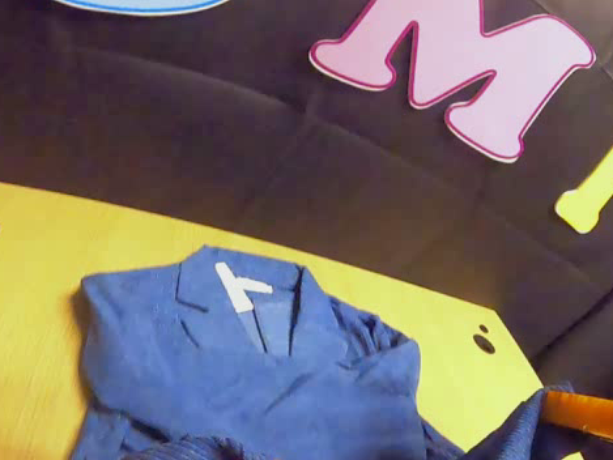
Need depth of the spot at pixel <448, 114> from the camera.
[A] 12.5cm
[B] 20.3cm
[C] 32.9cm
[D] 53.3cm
[D]
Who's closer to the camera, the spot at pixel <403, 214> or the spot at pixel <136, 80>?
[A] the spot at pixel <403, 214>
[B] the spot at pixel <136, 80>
[B]
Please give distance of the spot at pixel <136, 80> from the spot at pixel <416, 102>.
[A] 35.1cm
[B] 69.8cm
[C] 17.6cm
[A]
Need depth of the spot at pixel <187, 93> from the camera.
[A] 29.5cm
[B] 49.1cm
[B]
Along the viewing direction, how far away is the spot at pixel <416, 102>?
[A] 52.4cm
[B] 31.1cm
[A]
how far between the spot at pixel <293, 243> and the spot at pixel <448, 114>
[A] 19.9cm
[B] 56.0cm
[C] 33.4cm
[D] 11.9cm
[C]
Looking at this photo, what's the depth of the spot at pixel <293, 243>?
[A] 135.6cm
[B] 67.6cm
[B]
